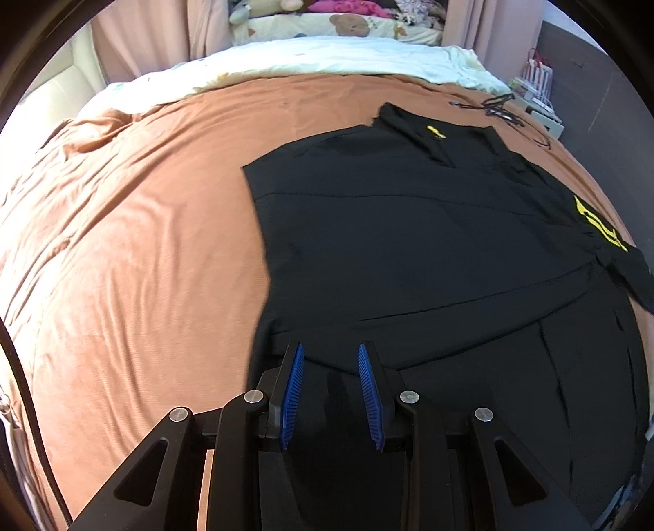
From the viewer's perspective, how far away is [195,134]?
34.3 centimetres

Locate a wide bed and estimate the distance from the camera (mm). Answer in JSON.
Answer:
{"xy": [135, 228], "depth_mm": 243}

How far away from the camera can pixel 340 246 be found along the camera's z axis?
7.96 inches

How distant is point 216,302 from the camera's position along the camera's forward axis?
199mm

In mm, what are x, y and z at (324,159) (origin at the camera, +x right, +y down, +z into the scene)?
(-4, -142, 266)

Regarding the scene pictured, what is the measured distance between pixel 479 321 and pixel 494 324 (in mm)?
16

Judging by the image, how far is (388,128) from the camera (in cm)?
30.6

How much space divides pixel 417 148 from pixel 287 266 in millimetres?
252

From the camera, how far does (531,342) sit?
17.0 cm

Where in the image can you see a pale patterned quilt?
(327, 61)

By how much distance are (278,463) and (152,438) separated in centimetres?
11.2

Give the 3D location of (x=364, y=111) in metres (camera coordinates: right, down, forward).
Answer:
(0.065, -0.305, 0.372)

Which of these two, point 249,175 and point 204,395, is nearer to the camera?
point 204,395

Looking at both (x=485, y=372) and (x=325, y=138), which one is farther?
(x=325, y=138)

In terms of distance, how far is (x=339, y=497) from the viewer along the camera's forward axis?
12.0 centimetres

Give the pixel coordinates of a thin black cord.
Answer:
[498,106]

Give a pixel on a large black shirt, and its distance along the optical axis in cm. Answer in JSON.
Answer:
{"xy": [408, 244], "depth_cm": 20.8}

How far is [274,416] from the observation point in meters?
0.069

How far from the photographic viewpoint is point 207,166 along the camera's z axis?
0.971ft

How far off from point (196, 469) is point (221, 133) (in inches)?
17.44
